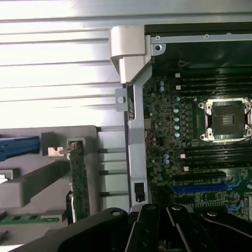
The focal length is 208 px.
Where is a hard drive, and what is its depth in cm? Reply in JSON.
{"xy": [8, 147], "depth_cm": 25.5}
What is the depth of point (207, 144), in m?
0.361
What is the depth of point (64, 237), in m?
0.079
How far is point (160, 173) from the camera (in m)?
0.361
